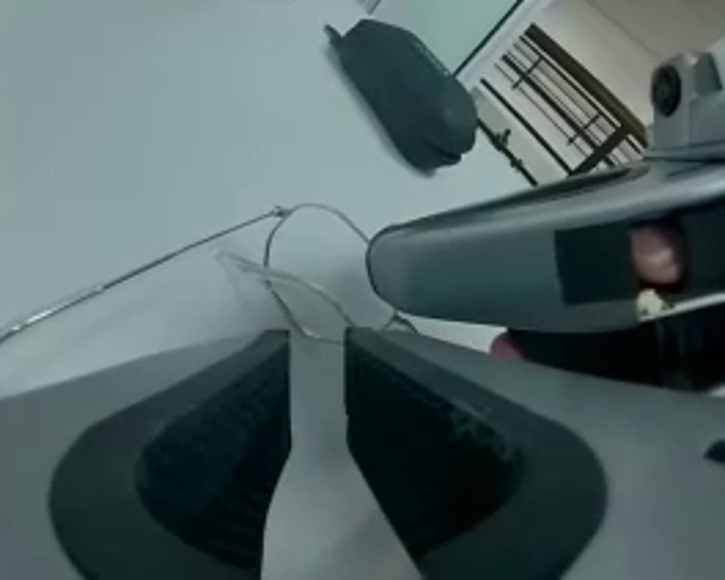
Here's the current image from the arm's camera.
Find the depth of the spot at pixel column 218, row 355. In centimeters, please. 9.5 centimeters
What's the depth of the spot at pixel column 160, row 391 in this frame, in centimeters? 7.7 centimeters
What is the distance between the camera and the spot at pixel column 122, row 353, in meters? 0.117 meters
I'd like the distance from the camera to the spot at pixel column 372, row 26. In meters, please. 0.311 meters
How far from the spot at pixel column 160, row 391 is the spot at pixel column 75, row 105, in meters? 0.137 meters
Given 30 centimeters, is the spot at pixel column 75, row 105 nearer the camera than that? yes
